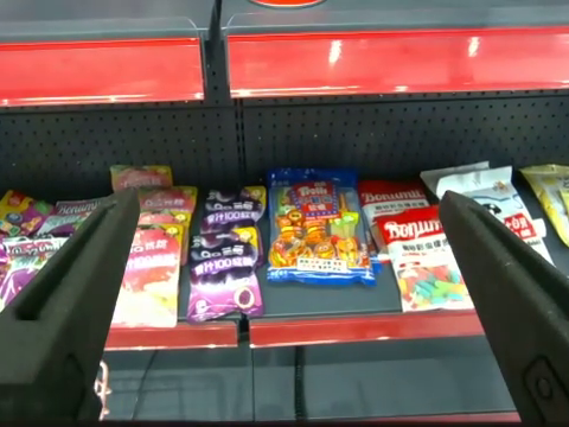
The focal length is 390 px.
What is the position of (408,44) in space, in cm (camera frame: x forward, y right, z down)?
(25.1, 8.0, -10.8)

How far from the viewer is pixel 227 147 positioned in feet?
2.198

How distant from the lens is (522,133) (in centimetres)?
71.1

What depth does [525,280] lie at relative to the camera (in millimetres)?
90

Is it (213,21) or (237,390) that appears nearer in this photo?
(213,21)

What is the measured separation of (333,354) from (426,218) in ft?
1.450

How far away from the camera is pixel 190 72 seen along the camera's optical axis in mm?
251

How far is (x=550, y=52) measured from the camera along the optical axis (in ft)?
0.850

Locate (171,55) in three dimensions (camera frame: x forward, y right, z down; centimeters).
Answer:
(24.5, -7.3, -10.2)

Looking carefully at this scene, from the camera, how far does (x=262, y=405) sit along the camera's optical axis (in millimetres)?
828

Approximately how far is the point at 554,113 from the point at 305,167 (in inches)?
17.25

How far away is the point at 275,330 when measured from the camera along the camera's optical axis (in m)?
0.554

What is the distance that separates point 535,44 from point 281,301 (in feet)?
1.402

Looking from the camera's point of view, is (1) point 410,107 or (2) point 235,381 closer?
(1) point 410,107

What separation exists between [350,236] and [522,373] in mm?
534

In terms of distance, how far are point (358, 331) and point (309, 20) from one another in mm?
451

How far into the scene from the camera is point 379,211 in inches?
25.90

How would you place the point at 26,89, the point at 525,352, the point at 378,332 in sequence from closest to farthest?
the point at 525,352, the point at 26,89, the point at 378,332

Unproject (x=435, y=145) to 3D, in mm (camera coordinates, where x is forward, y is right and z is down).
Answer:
(711, 275, -122)

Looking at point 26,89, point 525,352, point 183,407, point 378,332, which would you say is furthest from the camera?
point 183,407

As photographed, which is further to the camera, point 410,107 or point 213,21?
point 410,107

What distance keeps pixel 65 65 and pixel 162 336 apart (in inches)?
16.03

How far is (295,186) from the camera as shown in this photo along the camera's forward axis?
2.220 ft
